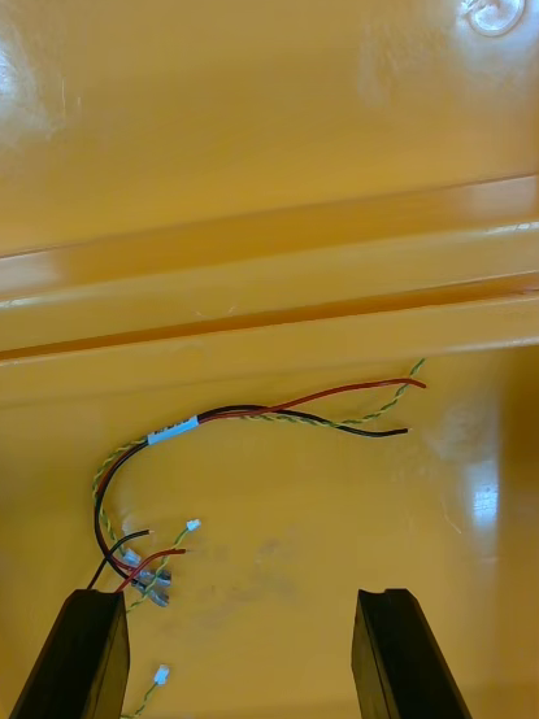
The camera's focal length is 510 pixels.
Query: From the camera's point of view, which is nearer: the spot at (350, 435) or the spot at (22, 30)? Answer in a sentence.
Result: Pretty sure it's the spot at (22, 30).
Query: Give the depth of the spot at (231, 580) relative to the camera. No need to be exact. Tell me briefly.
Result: Around 25 cm.
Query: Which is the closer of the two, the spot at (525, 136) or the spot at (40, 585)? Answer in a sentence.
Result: It looks like the spot at (525, 136) is nearer.
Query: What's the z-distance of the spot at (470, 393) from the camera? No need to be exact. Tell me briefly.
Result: About 22 cm from the camera.
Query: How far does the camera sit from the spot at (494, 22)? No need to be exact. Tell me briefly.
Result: Depth: 17 cm.
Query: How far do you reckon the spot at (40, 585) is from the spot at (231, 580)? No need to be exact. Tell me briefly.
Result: Roughly 10 cm.
